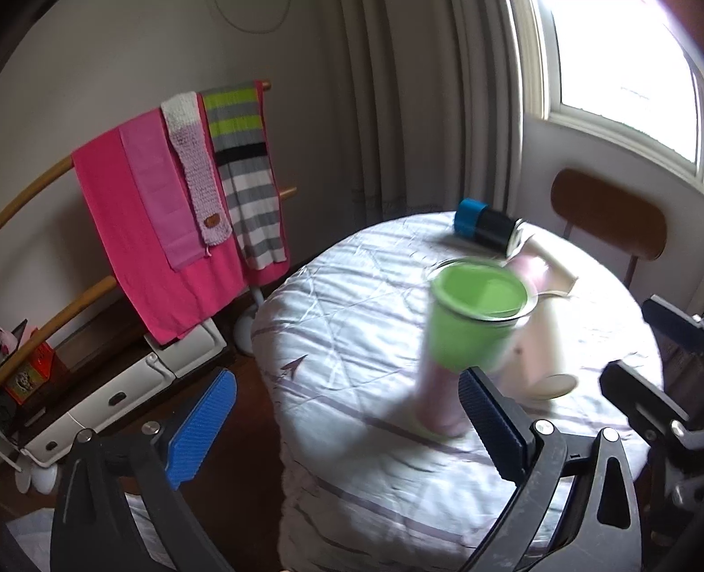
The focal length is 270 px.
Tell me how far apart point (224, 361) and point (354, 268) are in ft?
3.307

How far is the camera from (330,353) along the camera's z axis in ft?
0.923

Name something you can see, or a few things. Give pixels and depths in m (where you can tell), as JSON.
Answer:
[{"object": "cloth-covered round table", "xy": [352, 318], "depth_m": 0.320}, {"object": "black-and-blue cylinder", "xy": [483, 225], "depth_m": 0.392}, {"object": "wooden chair", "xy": [610, 221]}]

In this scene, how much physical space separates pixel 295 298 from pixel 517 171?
82.2cm

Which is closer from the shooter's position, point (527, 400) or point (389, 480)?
point (389, 480)

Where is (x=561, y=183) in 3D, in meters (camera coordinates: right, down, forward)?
(0.652, -0.320, 0.623)

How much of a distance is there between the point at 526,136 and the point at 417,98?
1.439ft

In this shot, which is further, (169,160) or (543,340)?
(169,160)

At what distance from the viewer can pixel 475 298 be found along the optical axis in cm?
17.9

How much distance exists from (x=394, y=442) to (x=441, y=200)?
1045 millimetres

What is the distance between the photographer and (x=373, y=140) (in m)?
1.116

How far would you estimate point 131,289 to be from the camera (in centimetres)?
71.0

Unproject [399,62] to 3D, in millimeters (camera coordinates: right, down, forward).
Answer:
(192, -875, 795)

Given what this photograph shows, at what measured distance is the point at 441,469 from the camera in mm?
172

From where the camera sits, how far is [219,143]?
0.765 meters

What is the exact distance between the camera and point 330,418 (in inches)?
8.75

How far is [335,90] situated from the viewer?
113.9 cm

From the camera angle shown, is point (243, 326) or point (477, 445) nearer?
point (477, 445)
